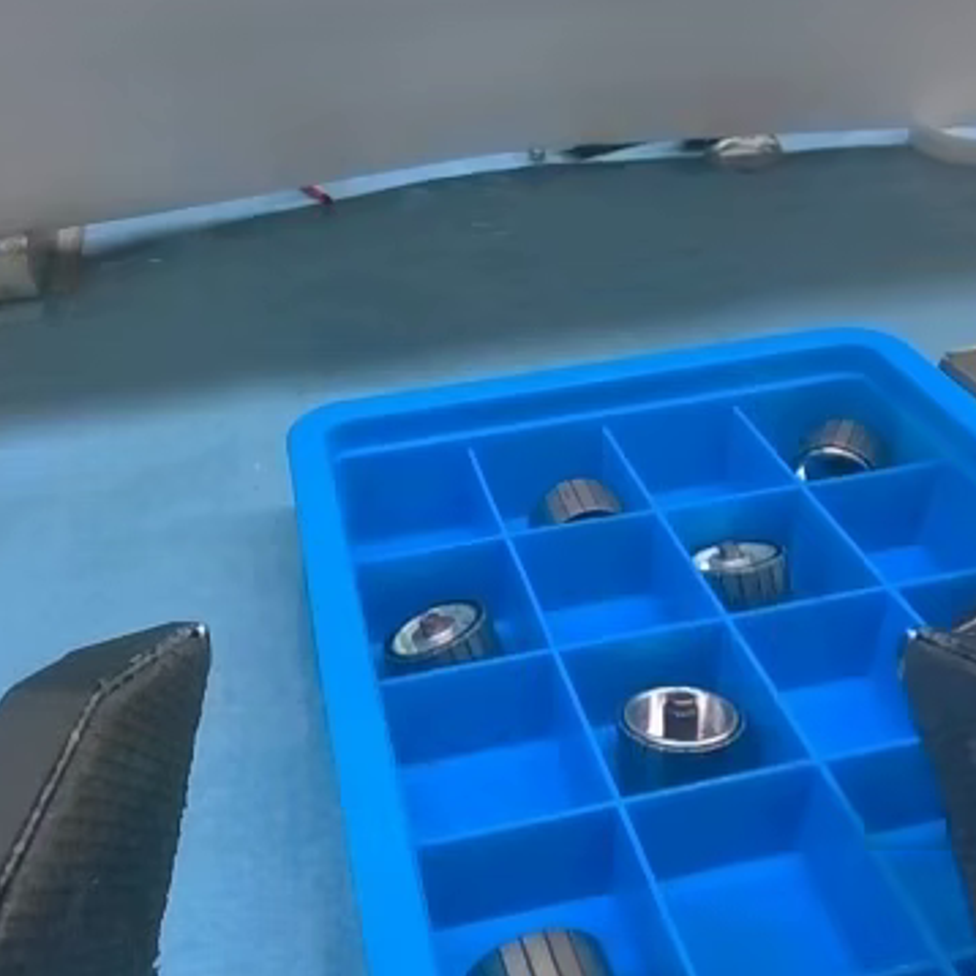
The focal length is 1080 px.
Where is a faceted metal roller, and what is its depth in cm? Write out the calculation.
Location: (843, 448)
Opposite edges: (799, 455), (879, 439)
Apparent span = √((879 − 799)² + (455 − 439)²) = 82 px
Physical span ≈ 3.1 cm
Distance from the camera = focal length × physical span / apparent span = 1080 × 3.1 / 82 = 40.8 cm
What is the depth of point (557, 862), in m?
0.27
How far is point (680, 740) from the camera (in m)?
0.29
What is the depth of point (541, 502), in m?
0.39
